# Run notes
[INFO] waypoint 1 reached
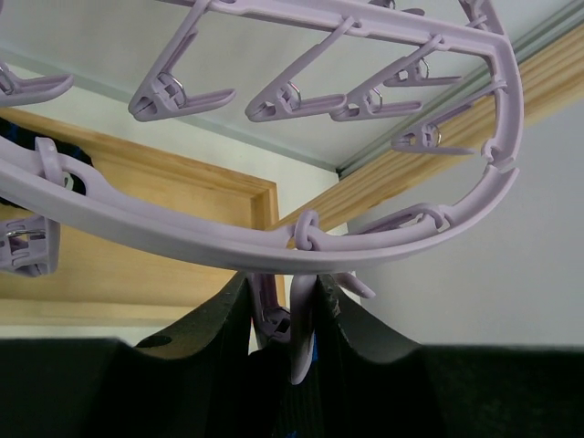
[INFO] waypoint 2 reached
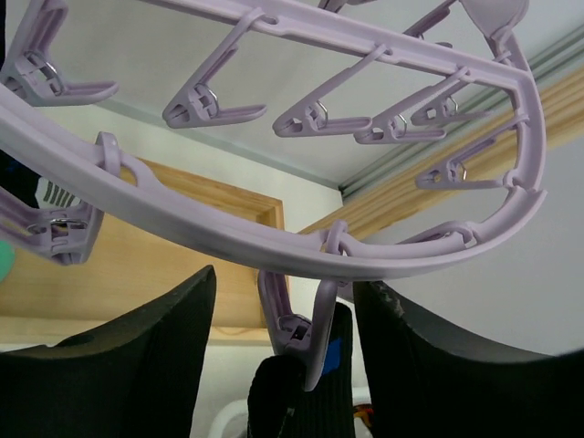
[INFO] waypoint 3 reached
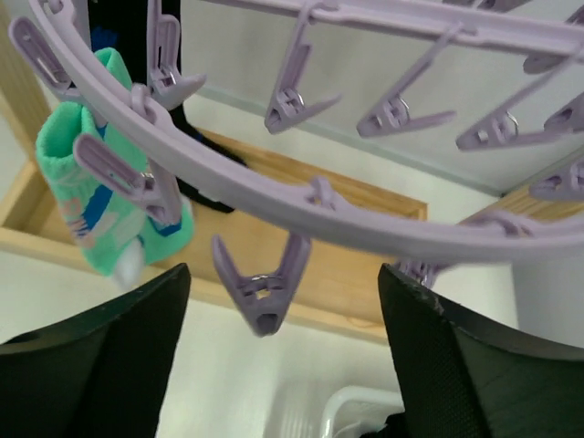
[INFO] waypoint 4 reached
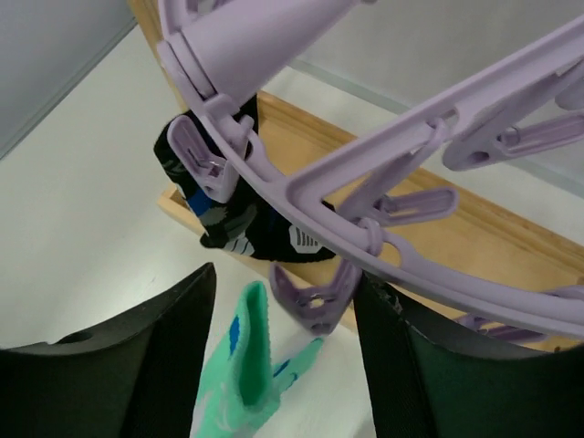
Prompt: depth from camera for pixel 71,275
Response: About 513 mm.

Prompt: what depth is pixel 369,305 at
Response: Maybe 120 mm.

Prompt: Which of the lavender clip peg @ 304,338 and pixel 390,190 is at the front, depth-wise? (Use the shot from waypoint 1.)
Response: It's the lavender clip peg @ 304,338.

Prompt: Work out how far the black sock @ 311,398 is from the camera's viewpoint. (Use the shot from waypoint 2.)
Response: 148 mm or so.

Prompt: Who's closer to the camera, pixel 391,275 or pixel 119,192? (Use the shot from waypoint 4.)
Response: Pixel 391,275, it seems.

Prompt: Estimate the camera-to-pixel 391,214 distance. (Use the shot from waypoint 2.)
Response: Pixel 391,214 sits about 395 mm away.

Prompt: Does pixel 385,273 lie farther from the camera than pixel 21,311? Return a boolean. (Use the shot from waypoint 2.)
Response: false

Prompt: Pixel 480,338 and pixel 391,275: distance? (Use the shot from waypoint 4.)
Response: Just about 41 mm.

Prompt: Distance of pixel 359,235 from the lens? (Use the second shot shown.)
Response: 432 mm from the camera.

